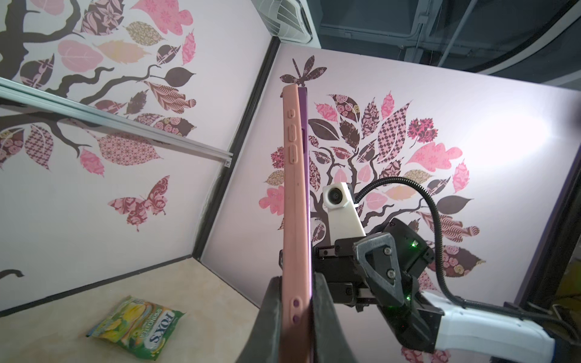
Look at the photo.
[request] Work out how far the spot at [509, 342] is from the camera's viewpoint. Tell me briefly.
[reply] From the lens, the spot at [509, 342] is about 29.3 centimeters away.
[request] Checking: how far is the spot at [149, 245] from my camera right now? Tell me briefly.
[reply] The range from the camera to the spot at [149, 245] is 70.8 centimeters.
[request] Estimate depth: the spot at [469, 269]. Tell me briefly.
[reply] Relative to the camera, the spot at [469, 269] sits at a depth of 57.6 centimeters.
